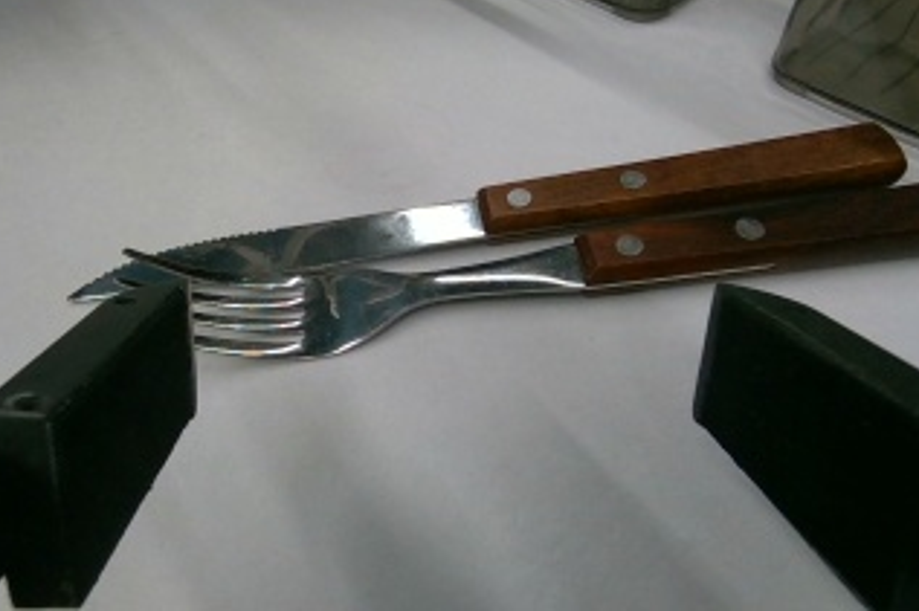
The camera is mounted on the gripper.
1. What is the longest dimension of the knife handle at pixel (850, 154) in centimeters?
9.5 centimetres.
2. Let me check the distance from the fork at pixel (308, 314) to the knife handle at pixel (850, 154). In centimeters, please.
13.0 centimetres.
